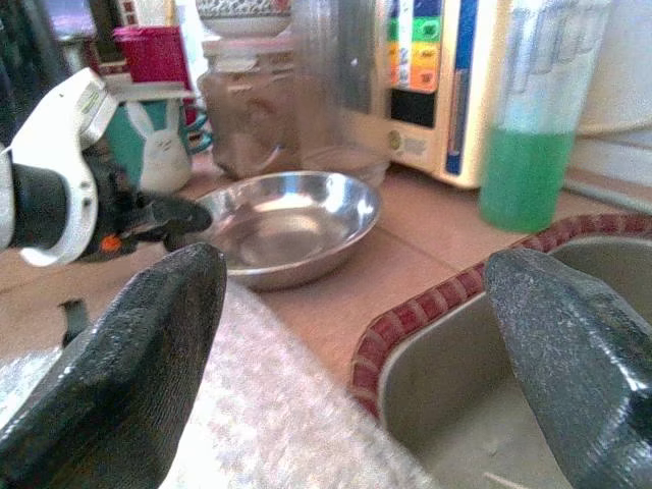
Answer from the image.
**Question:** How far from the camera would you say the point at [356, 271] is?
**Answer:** Estimated at 30.1cm.

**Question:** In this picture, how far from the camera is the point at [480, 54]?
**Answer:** Around 31.9cm.

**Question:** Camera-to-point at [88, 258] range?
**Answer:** Close to 24.7cm.

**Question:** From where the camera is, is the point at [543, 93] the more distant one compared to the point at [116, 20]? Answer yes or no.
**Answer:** no

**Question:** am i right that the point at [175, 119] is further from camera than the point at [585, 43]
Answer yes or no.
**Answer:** yes

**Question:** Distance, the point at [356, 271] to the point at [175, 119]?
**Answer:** It comes to 25.1cm.

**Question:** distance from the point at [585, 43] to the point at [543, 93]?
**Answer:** They're about 3.7cm apart.

